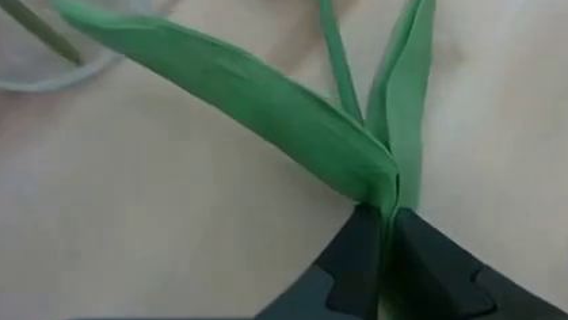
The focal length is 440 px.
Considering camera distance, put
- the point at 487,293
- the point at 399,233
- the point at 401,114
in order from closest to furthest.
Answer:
the point at 487,293 < the point at 399,233 < the point at 401,114

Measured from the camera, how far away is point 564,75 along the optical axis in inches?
4.77

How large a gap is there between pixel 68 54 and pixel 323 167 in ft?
0.301

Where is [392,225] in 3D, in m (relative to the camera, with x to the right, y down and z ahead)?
(0.024, 0.014, 0.094)

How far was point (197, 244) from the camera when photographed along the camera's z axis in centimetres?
13.4

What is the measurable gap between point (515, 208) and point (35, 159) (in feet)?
0.467

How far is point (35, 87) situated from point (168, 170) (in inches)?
2.07

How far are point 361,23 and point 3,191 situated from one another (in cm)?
11.9

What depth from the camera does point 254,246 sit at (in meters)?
0.132

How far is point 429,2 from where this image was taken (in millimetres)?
130

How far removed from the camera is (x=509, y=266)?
0.109 m

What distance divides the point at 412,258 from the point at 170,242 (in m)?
0.080

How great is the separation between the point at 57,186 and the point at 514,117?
0.137m

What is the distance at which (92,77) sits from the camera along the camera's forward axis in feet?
0.502

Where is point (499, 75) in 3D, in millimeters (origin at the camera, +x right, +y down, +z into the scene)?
(65, -26, 124)

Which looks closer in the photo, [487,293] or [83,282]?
[487,293]

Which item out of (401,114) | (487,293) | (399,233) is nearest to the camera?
(487,293)

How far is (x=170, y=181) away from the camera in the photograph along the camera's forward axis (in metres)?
0.141

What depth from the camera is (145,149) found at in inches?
5.68

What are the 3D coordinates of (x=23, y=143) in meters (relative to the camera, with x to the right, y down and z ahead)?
(-0.079, -0.005, 0.146)

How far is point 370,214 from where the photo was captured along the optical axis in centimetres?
9.9

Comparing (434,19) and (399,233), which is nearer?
(399,233)
